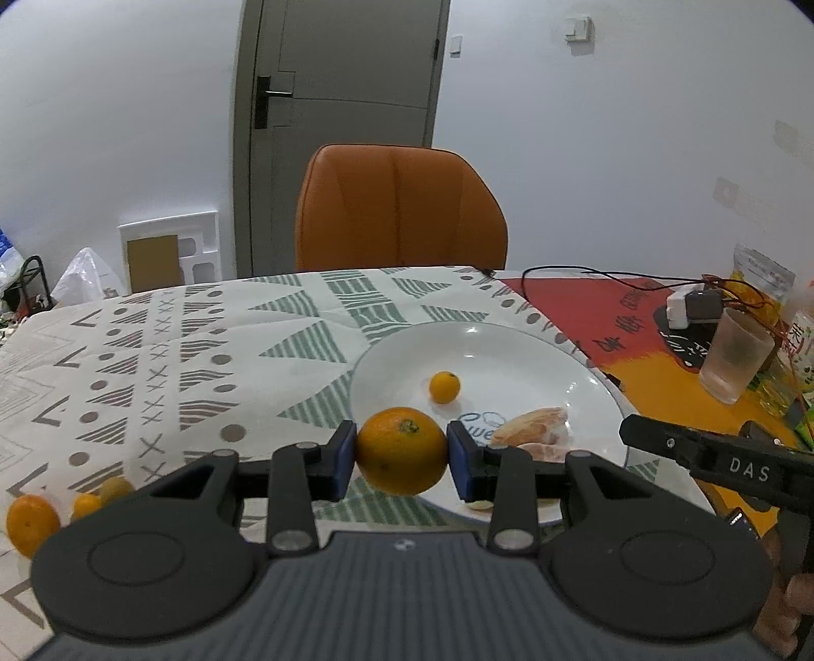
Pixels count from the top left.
<question>Which is the more distant of the plate and the orange located at <400, 446>?</question>
<answer>the plate</answer>
<question>the small fruit located at <445, 386> broader than 4 cm
Return a boolean.</question>
<answer>false</answer>
